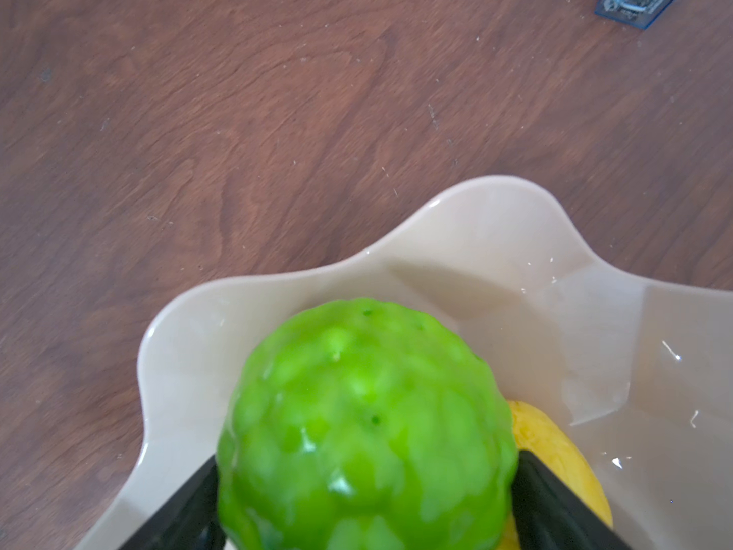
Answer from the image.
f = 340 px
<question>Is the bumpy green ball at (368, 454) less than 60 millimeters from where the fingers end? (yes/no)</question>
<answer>yes</answer>
